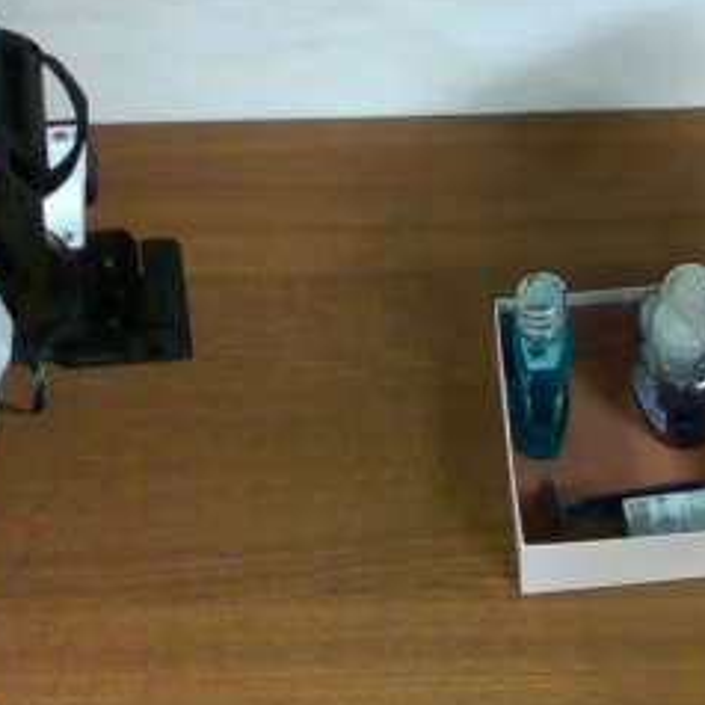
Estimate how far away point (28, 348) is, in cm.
67.7
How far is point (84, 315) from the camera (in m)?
0.689
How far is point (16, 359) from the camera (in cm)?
69.7
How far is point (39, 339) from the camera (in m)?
0.666
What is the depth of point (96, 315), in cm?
70.1
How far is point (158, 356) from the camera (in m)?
0.723
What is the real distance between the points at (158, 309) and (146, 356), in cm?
2.8
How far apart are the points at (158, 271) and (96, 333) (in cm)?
5.4
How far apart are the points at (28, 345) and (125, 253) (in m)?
0.073
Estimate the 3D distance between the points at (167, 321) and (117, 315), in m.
0.030
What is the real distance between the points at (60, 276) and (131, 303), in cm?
6.7
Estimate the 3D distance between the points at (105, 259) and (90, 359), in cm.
5.3
